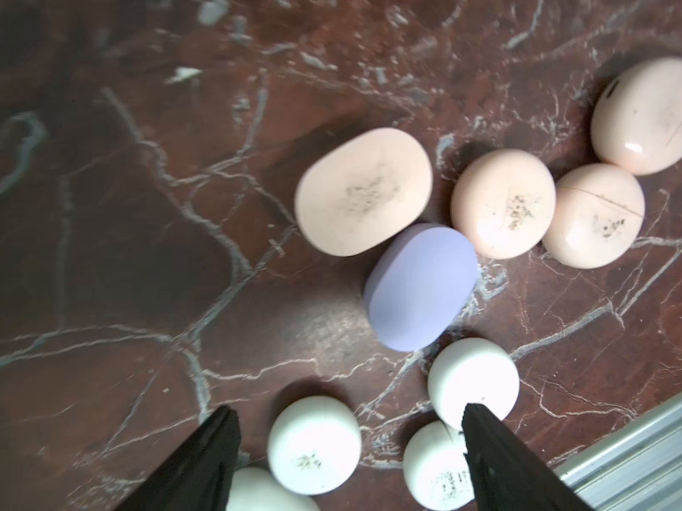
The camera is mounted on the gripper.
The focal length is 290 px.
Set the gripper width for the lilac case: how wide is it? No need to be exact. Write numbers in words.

forty-four millimetres

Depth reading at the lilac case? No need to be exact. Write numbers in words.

one hundred twenty-nine millimetres

